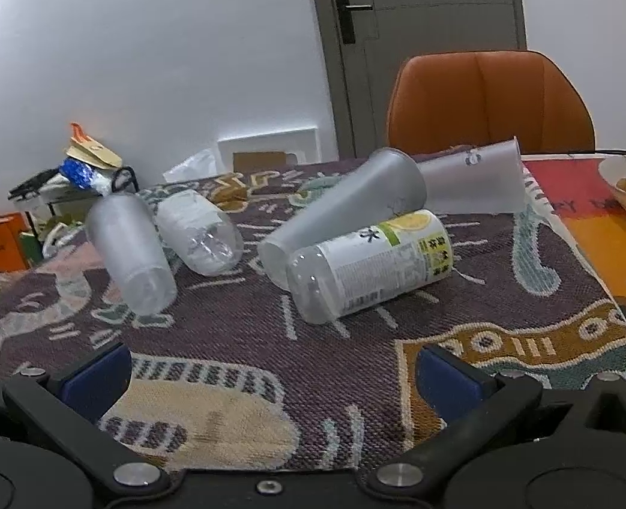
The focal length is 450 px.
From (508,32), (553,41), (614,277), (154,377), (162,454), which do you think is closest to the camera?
(162,454)

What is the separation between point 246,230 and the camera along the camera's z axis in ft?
1.752

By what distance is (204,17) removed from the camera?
1.656 m

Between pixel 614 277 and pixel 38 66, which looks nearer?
pixel 614 277

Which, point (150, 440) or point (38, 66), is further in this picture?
point (38, 66)

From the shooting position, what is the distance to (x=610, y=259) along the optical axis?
1.248ft

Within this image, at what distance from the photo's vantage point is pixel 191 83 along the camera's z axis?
1.800 meters

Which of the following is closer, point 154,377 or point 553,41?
point 154,377

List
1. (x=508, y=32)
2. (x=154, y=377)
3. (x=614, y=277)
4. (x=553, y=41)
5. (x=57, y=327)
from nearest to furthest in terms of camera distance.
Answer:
(x=154, y=377), (x=614, y=277), (x=57, y=327), (x=553, y=41), (x=508, y=32)

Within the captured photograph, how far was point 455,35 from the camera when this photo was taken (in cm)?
160.9

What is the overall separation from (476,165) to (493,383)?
390mm

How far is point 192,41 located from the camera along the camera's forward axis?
170.9 cm

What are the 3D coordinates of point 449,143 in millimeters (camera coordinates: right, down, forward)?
(287, -226, 882)

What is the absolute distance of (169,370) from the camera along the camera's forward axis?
0.327 meters

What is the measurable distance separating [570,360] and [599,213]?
0.287 metres

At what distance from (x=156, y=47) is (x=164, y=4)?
0.657 feet

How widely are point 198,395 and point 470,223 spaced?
32.4 centimetres

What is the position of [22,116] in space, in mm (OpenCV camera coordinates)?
(-1503, -718, 1903)

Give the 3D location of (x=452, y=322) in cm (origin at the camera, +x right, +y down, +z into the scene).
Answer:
(10.6, 5.1, 32.5)

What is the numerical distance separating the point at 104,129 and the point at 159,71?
41.5cm

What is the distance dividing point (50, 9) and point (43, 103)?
19.28 inches

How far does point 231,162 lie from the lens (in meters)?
1.936

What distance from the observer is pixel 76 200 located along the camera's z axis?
6.443 feet
